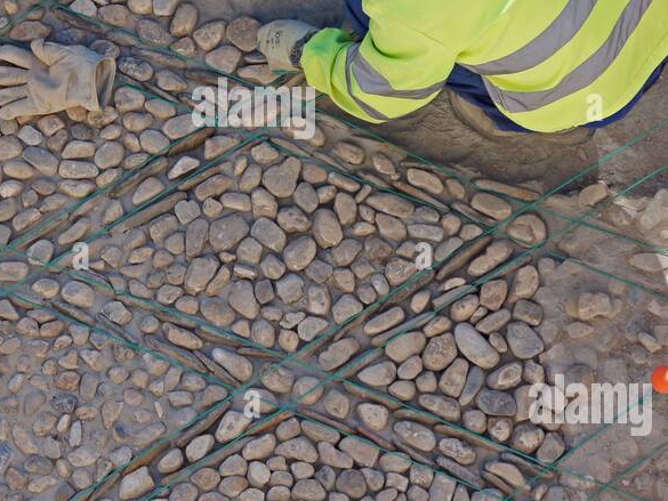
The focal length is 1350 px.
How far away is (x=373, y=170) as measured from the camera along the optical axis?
5005 millimetres

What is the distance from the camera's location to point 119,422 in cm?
487

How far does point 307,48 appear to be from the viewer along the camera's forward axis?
4.65 m

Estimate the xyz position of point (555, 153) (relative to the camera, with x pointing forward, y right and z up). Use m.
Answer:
(5.13, 0.83, 0.37)

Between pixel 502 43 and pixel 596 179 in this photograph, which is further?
pixel 596 179

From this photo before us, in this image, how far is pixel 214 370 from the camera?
4.90 meters

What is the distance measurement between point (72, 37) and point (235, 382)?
144 cm

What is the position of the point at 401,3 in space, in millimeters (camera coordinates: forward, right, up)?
(3987, 200, 732)

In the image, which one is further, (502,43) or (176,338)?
(176,338)

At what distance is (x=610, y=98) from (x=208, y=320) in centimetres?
162

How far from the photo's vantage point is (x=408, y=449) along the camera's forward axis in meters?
4.90

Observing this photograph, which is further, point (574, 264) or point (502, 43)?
point (574, 264)

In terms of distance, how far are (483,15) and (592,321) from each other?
58.6 inches

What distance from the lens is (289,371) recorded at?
16.1ft

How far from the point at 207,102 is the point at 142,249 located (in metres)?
0.60

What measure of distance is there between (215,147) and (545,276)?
51.3 inches

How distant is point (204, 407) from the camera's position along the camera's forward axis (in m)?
4.88

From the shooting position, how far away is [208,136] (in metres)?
5.02

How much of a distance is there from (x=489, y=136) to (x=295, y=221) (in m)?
0.80

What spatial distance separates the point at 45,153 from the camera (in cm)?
499

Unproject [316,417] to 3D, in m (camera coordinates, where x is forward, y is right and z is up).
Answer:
(4.89, -0.06, -0.59)
